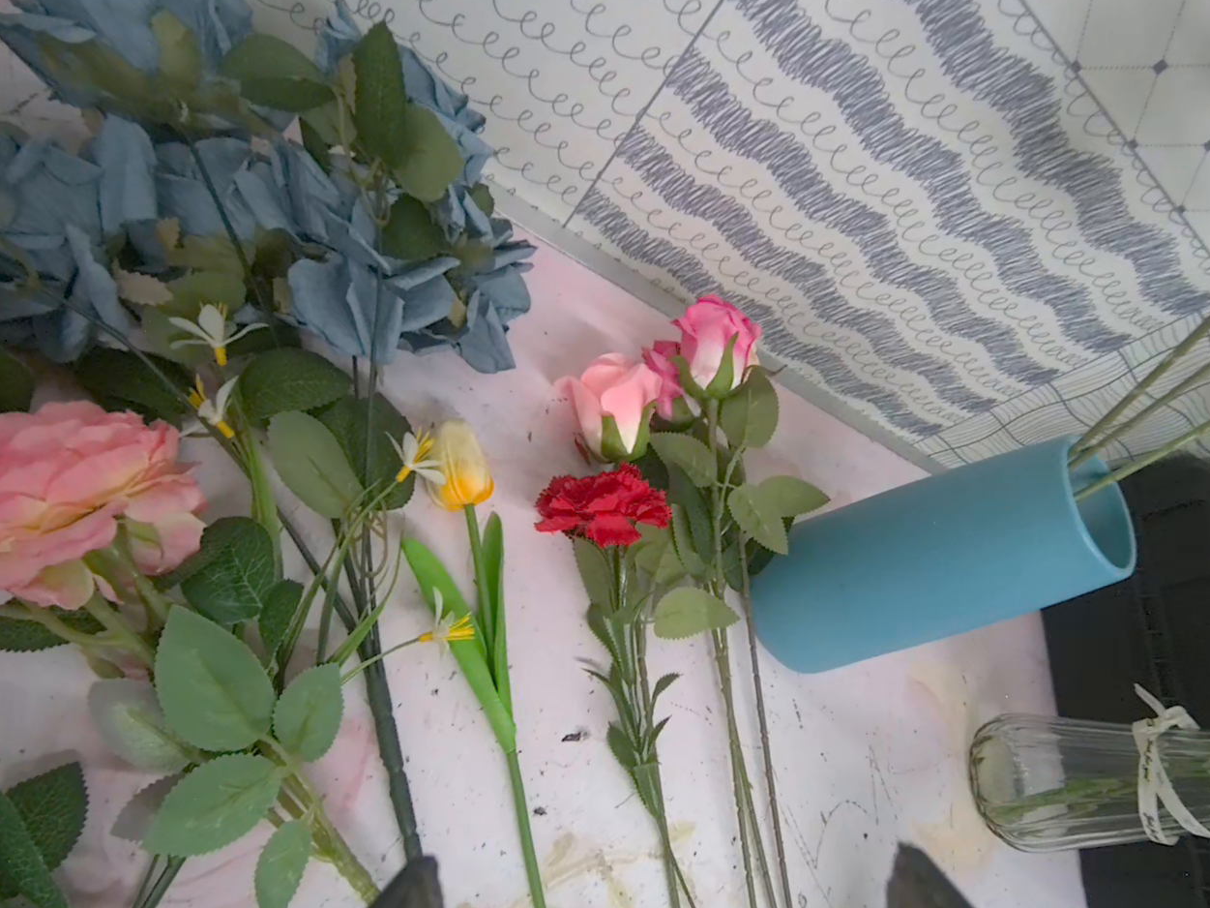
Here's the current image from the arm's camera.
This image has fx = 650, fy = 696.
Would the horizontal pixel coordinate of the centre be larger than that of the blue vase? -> no
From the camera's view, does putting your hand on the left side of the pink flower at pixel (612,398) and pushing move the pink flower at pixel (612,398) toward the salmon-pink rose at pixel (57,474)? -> no
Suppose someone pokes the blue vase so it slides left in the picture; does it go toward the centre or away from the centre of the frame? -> toward the centre
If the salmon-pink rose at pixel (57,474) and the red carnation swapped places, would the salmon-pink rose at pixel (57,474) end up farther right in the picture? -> yes
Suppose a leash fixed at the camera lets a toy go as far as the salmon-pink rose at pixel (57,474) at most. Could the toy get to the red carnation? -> no
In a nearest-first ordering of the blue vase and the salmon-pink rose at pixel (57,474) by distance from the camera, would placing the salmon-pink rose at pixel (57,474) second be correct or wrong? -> wrong
